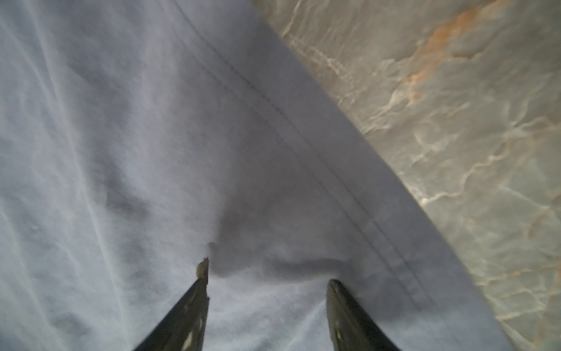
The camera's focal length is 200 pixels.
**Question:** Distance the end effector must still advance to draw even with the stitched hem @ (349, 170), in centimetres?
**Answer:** 0.8 cm

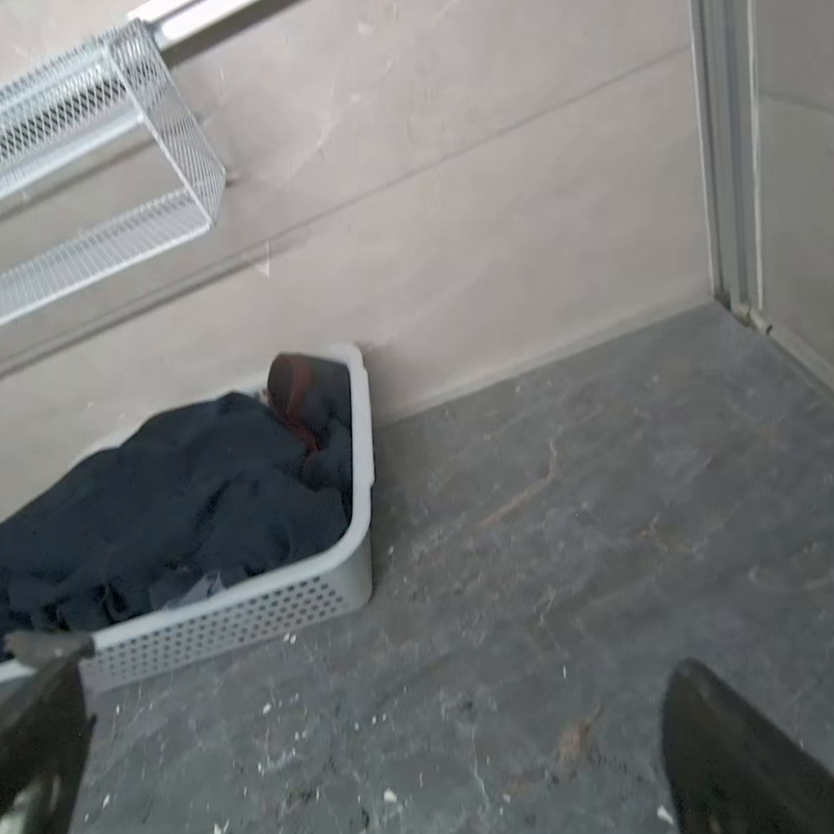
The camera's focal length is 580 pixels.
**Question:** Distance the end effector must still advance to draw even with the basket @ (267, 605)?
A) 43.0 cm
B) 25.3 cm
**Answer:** B

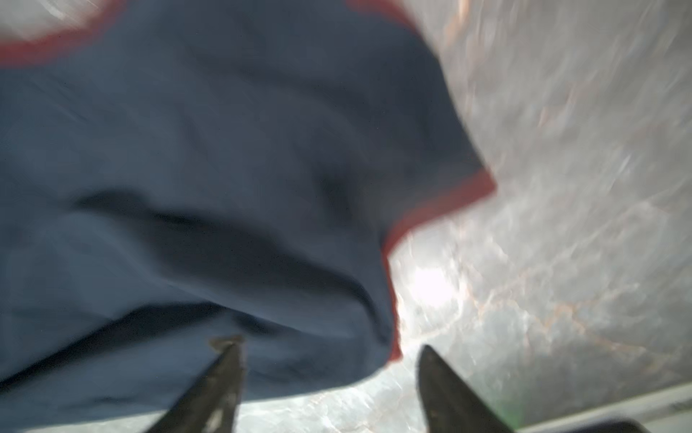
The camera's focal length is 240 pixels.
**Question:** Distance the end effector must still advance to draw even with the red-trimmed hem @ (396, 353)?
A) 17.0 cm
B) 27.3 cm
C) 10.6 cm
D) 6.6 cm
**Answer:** D

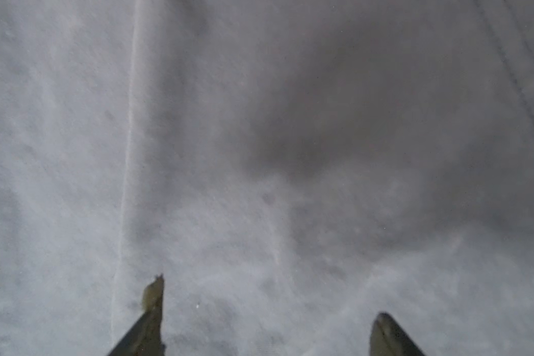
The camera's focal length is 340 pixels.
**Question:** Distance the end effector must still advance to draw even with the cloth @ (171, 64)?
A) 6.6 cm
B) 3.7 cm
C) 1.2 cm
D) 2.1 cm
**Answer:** A

